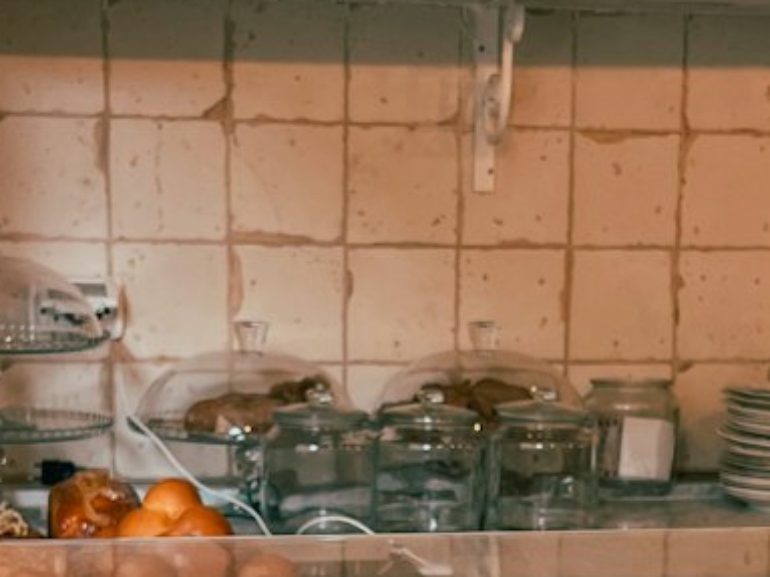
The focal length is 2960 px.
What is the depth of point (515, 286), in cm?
273.2
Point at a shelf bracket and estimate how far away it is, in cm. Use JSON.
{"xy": [491, 85], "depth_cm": 265.9}
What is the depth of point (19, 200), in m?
2.608
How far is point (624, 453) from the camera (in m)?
2.616
